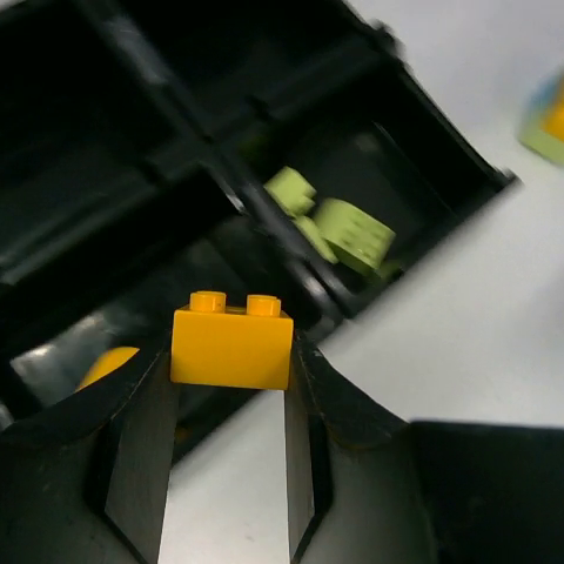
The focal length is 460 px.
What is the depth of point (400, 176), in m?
0.344
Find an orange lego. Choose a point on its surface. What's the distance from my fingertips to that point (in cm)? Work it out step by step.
Where the fingertips would meet: at (227, 341), depth ≈ 14.9 cm
Orange lego: at (237, 347), depth ≈ 12.1 cm
Ahead = object depth − fingertip depth = 12.1 − 14.9 = -2.8 cm
Right of the fingertips ≈ 0.4 cm
Down from the fingertips ≈ -0.2 cm
Total distance = √(ahead² + right² + down²) = √((-2.8)² + 0.4² + (-0.2)²) = 2.8 cm
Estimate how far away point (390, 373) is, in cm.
30.8
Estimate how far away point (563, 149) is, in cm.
35.6
